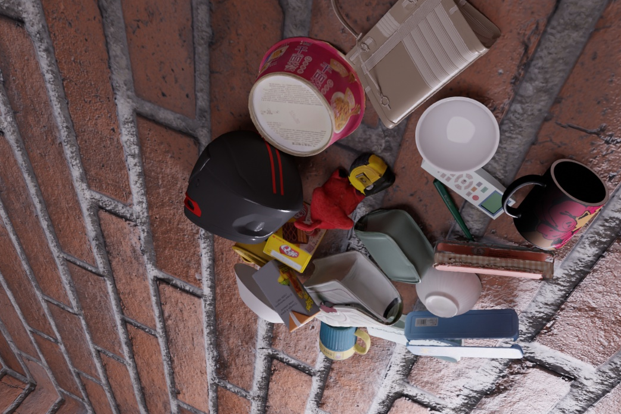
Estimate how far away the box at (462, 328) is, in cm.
100.8
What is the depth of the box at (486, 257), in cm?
87.4
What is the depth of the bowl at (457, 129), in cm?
74.9
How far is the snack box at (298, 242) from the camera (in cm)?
98.9
